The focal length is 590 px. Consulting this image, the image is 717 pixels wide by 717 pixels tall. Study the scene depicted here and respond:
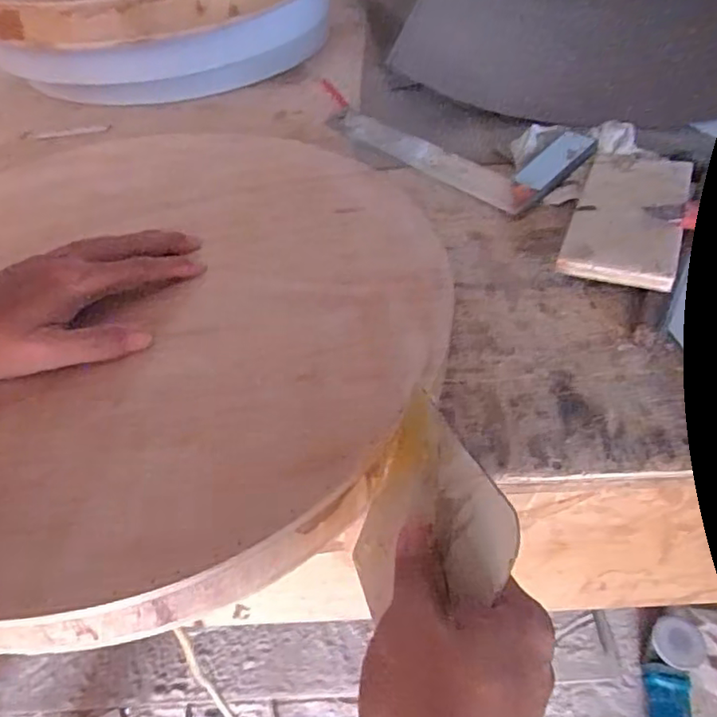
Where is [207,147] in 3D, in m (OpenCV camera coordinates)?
(-0.153, -0.214, 0.601)

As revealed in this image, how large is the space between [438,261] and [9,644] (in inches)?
14.18

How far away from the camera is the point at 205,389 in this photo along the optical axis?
372 mm

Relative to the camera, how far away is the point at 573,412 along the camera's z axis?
0.41 metres

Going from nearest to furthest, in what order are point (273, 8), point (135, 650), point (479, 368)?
1. point (479, 368)
2. point (273, 8)
3. point (135, 650)

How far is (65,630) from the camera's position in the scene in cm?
29.8

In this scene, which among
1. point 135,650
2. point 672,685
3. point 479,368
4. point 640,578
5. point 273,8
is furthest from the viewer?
point 135,650

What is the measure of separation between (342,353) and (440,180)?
0.31m

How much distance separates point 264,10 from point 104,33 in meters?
0.19

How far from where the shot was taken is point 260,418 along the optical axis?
14.10 inches

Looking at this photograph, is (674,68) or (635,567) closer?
(635,567)

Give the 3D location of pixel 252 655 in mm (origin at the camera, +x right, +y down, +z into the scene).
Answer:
(-187, 521, 1041)

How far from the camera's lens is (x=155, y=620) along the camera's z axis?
1.020 feet

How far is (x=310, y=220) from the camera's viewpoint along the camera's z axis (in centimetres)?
49.9

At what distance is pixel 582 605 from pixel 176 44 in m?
0.74

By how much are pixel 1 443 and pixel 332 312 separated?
0.735 feet

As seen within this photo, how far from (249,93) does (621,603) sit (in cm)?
75.2

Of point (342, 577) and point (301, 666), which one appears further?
point (301, 666)

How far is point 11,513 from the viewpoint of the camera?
326 mm

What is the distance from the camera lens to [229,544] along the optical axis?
0.30 m

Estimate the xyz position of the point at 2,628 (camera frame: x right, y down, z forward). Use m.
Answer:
(-0.174, 0.132, 0.290)

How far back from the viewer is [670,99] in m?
0.94

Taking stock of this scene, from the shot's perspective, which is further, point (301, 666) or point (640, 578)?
point (301, 666)
